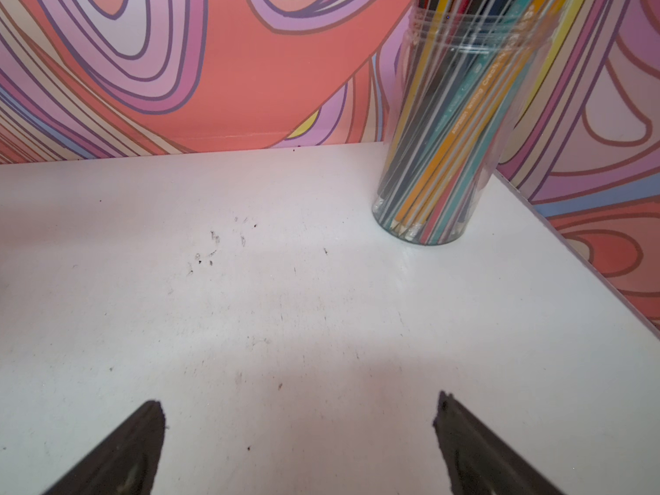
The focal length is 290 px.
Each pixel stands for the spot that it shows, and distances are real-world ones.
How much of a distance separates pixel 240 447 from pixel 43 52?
1.439 ft

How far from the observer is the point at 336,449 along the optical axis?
154 mm

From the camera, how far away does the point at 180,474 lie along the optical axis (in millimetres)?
139

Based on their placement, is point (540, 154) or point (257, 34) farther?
point (540, 154)

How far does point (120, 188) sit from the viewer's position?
0.983 ft

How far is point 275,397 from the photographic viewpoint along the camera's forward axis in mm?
168

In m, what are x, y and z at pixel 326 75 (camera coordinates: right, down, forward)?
(-0.006, -0.200, 0.367)

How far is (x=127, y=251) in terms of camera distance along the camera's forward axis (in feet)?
0.780

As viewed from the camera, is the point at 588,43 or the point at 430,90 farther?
the point at 588,43

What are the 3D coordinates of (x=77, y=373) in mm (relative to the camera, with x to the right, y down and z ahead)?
(-159, 74, 165)

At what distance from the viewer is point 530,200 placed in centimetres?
39.9

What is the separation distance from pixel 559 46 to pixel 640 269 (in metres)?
0.229

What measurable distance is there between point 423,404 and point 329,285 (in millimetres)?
95

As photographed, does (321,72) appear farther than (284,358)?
Yes

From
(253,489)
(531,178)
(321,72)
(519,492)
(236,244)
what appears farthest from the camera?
(531,178)

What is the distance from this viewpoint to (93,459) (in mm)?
63

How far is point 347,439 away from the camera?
158mm

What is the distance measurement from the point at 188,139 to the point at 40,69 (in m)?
0.171

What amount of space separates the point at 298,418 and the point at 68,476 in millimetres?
119

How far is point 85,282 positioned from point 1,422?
0.315 feet

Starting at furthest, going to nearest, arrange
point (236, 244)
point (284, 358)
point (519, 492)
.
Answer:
1. point (236, 244)
2. point (284, 358)
3. point (519, 492)

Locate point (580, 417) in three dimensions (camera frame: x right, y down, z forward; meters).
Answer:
(0.135, 0.087, 0.178)

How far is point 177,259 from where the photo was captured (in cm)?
23.5
